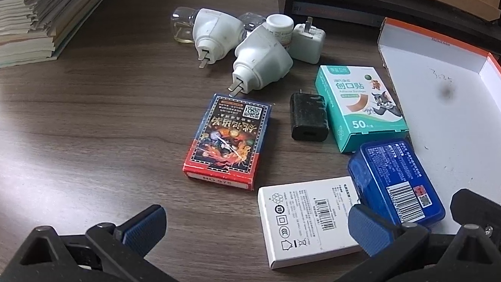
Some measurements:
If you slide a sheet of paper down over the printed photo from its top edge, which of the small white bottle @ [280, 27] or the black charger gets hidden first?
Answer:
the small white bottle
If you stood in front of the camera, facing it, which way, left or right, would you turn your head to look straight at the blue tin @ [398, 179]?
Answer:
left
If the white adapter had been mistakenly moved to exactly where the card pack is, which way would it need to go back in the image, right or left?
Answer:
right
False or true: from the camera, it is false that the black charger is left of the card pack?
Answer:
true
